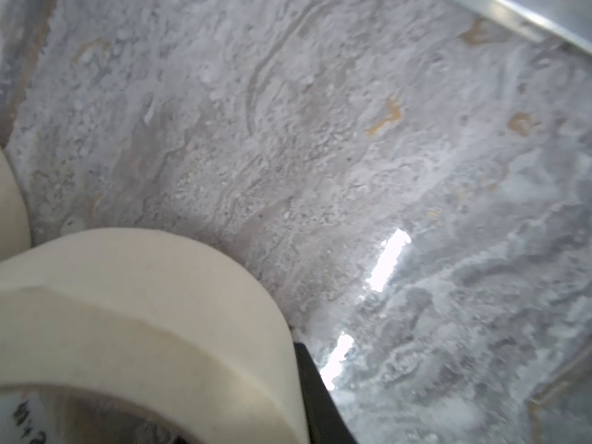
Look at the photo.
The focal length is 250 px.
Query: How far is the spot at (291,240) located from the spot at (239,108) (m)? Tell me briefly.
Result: The distance from the spot at (291,240) to the spot at (239,108) is 0.050 meters.
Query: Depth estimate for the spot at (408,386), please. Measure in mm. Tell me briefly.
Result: Along the camera's viewing axis, the spot at (408,386) is 111 millimeters out.
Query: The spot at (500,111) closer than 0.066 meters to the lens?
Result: Nope.
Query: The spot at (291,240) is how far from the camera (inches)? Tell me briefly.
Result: From the lens, the spot at (291,240) is about 3.8 inches away.
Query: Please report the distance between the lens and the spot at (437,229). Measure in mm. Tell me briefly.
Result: The camera is separated from the spot at (437,229) by 103 millimeters.
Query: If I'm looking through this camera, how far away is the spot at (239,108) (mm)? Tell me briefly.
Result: The spot at (239,108) sits 89 millimeters from the camera.
